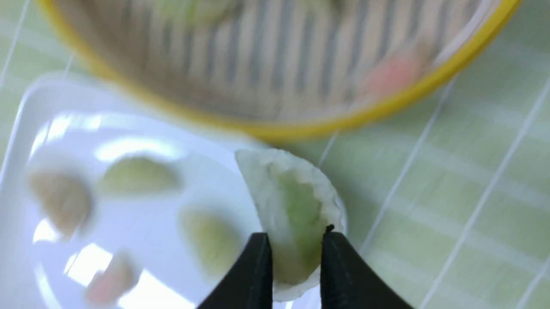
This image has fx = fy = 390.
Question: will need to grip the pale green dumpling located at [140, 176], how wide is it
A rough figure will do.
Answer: about 25 mm

